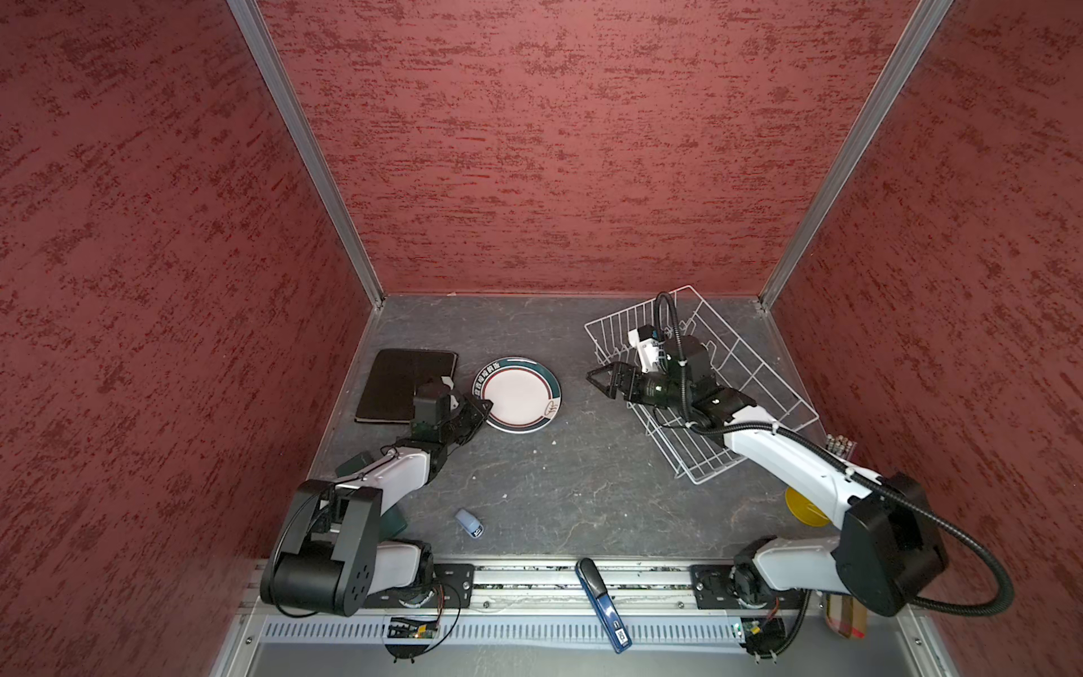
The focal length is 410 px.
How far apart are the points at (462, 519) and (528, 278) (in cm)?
69.5
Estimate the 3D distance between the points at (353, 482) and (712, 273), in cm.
108.4
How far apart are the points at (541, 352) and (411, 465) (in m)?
0.560
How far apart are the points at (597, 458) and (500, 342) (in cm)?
42.0
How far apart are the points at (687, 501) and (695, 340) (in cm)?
40.3
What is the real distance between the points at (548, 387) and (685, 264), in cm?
56.0
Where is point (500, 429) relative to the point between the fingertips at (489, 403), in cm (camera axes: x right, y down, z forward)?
3.2, 4.4, -5.9
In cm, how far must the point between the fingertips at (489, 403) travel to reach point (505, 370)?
9.8
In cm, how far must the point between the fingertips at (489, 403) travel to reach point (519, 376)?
10.1
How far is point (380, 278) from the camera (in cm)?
123.4
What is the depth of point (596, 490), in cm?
87.5
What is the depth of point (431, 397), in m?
0.706
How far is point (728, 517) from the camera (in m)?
0.843
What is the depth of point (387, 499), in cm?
53.4
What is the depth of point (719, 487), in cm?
88.0
